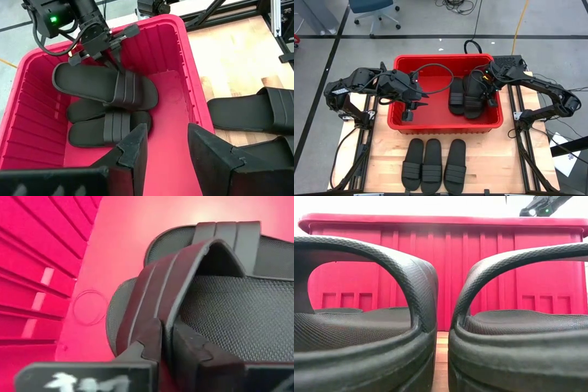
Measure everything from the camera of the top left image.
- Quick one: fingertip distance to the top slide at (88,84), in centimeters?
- ~36.9 cm
